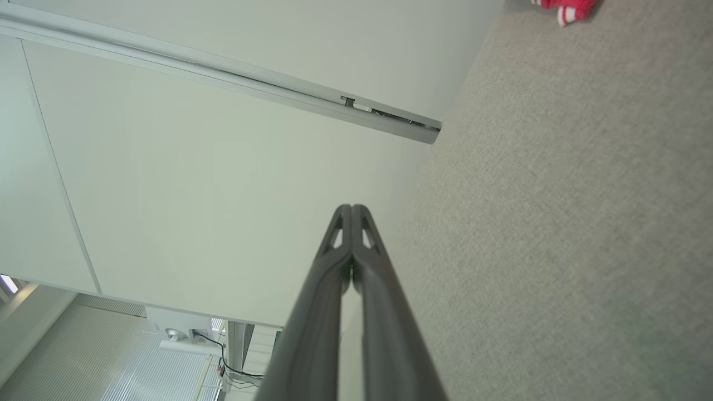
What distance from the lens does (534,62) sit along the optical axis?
0.226m

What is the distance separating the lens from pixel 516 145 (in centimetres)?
22.4

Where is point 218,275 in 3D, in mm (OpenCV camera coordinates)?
(-530, 303, 1043)

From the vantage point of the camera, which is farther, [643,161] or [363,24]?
[363,24]

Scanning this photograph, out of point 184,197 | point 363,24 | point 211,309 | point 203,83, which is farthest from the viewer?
point 211,309

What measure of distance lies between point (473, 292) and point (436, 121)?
550 mm

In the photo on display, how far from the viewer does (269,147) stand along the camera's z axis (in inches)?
29.15

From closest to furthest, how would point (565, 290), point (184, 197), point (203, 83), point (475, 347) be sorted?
point (565, 290), point (475, 347), point (203, 83), point (184, 197)

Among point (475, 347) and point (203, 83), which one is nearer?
point (475, 347)

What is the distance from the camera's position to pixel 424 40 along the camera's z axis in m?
0.589

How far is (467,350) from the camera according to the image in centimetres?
22.2

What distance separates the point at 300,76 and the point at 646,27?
0.606m

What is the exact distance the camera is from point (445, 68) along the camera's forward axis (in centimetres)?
62.2

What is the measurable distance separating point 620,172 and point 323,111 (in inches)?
24.36

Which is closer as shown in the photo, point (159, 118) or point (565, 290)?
point (565, 290)

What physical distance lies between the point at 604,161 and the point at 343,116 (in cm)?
59.5

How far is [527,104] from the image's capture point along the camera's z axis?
223 mm

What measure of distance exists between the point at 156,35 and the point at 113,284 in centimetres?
102.2

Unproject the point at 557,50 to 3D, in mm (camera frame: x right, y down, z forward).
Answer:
(154, -113, 202)

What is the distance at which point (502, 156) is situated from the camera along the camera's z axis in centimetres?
23.7

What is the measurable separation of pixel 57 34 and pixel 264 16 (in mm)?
495

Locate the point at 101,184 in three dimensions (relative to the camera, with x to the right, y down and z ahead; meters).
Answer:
(-0.774, -0.039, 0.805)

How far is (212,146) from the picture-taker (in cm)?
74.0
